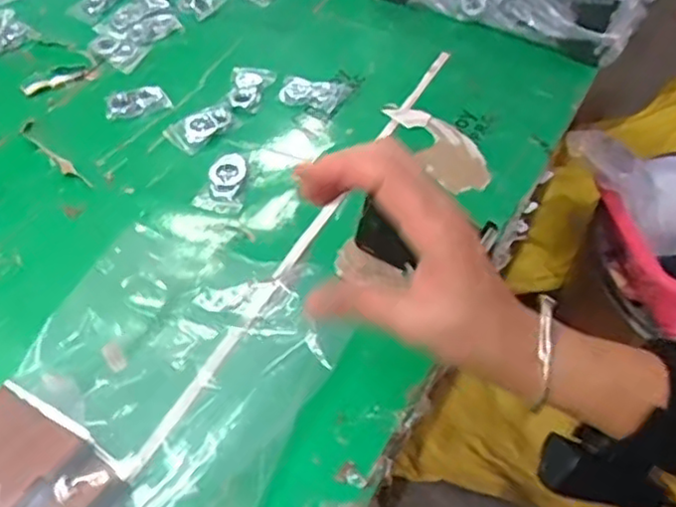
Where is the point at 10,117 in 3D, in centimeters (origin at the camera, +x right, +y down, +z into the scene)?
(-34.0, -14.1, 69.3)

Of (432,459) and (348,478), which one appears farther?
(432,459)

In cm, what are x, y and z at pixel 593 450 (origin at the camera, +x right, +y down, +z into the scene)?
(14.7, 11.3, 39.9)

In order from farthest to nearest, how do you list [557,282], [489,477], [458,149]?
[557,282]
[489,477]
[458,149]

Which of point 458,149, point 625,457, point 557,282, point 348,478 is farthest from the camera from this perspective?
point 557,282

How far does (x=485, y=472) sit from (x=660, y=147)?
56.2cm

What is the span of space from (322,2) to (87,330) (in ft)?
1.617

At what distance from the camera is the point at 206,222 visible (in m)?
0.614

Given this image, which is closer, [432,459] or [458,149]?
[458,149]

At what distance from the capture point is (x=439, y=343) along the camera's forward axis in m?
0.355

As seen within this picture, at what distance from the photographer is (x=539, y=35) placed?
29.57 inches

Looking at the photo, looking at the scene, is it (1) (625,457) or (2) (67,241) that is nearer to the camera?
(1) (625,457)

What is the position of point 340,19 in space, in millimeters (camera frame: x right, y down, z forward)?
(3, -274, 797)

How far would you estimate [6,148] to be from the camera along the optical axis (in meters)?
0.658

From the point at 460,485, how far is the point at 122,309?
68.7 cm

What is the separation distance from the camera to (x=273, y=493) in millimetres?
464

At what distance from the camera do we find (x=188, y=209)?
2.046 ft

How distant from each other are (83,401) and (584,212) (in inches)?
30.75

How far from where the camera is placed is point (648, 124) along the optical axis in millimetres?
1037

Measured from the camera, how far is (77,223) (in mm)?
603

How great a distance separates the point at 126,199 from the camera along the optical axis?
2.065ft

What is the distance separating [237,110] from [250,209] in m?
0.138

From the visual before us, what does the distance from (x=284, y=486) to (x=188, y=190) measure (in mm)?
297
